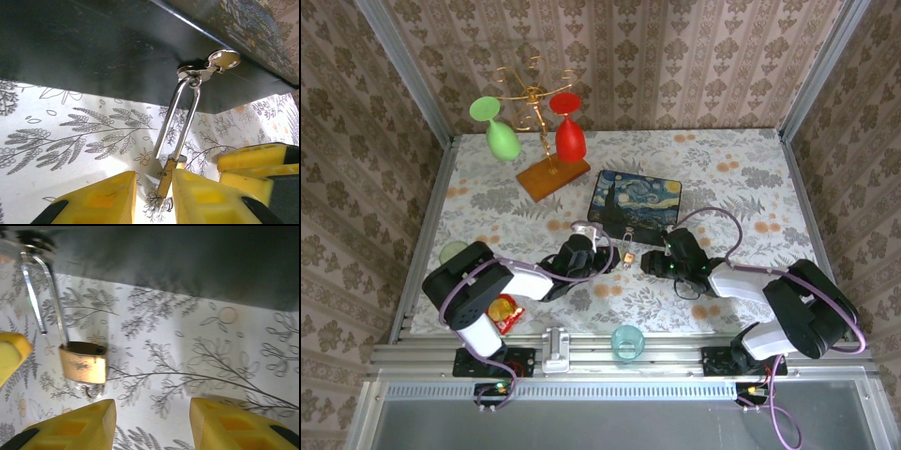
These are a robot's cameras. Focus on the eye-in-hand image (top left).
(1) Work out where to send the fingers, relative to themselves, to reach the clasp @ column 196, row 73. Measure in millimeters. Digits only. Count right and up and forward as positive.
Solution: +24, +46, +35
